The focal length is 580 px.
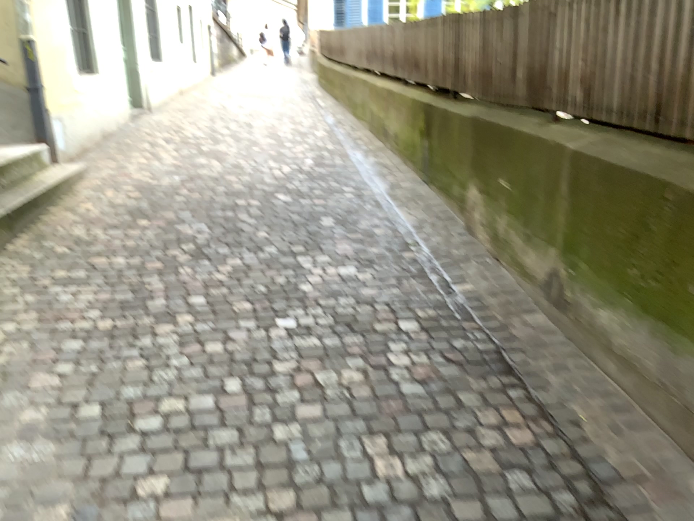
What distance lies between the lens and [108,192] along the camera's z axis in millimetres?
4910

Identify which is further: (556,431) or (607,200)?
(607,200)

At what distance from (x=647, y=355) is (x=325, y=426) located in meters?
1.20

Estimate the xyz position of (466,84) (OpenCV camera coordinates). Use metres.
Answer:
(0.94, -1.33, 4.36)

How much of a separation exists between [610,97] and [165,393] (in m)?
2.20

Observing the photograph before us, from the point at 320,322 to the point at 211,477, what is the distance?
3.62 feet

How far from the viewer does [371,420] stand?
2154 mm

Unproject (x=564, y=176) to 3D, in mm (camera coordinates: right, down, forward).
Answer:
(1008, -382, 2619)

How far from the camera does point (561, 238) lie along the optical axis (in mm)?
2676

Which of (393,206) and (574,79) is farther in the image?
(393,206)

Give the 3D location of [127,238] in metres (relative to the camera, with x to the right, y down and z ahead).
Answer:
(-1.43, -0.15, 3.87)

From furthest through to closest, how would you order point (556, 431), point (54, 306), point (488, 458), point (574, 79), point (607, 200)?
point (54, 306), point (574, 79), point (607, 200), point (556, 431), point (488, 458)

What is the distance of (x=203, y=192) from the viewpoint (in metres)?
4.99

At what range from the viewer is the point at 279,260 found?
11.7ft

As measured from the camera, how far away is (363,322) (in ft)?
9.37

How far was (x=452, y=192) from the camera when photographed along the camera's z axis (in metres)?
4.48

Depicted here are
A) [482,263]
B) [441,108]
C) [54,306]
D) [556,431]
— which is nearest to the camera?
[556,431]

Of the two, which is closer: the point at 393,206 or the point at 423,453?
the point at 423,453

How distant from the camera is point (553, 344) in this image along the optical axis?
2.65 metres

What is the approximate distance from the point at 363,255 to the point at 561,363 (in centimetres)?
153

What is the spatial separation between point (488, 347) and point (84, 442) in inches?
67.5

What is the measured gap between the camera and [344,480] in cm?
186

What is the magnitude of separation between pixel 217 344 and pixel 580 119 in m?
1.99
